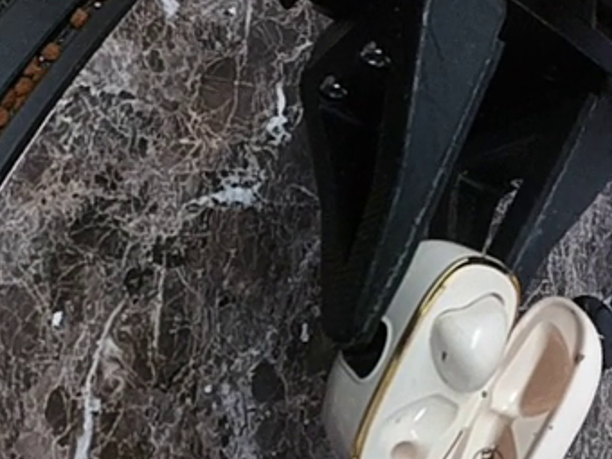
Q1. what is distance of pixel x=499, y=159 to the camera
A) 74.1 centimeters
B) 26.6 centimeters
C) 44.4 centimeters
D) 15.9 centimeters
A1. D)

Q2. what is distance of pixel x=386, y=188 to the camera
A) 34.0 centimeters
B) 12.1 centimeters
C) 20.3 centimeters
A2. B)

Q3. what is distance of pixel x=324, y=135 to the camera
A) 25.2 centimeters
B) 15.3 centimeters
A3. B)

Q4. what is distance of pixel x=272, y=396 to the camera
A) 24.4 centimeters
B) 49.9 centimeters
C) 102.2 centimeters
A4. A)

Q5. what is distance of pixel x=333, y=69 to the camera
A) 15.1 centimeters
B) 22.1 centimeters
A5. A)

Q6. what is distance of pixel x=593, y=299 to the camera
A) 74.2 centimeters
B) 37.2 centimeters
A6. B)

